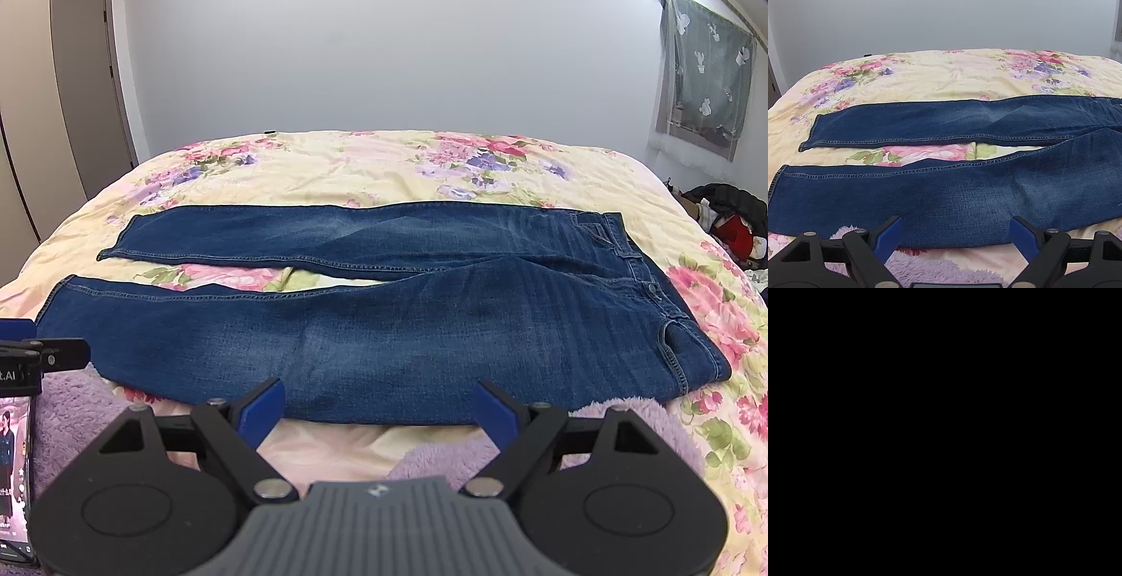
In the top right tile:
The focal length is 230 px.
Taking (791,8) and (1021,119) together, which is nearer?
(1021,119)

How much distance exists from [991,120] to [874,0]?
2036mm

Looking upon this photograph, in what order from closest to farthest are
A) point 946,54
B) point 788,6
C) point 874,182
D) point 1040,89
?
point 874,182 < point 1040,89 < point 946,54 < point 788,6

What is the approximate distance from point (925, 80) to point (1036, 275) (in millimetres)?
770

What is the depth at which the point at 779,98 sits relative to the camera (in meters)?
2.43

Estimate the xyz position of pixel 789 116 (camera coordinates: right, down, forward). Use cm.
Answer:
(-52.4, -10.3, 65.1)

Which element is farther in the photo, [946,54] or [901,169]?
[946,54]

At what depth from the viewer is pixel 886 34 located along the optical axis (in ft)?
6.82

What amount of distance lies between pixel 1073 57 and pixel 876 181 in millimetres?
1037

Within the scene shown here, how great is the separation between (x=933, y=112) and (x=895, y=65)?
0.46 meters

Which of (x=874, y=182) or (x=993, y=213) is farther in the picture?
(x=874, y=182)

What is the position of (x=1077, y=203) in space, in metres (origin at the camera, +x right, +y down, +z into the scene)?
(0.224, 0.096, 0.335)

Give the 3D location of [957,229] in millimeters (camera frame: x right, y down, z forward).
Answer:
(19, 126, 329)

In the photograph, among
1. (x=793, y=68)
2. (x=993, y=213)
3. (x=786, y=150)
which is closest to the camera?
(x=993, y=213)

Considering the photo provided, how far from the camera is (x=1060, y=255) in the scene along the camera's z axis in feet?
0.24

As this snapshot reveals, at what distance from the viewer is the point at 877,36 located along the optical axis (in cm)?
209.0

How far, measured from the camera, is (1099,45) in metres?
1.82

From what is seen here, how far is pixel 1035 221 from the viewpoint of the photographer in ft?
1.03

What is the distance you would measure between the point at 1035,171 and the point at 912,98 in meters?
0.43

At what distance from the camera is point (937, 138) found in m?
0.51

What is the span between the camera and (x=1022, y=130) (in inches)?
20.38

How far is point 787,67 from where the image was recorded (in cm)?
236.1

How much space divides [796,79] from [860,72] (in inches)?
89.98
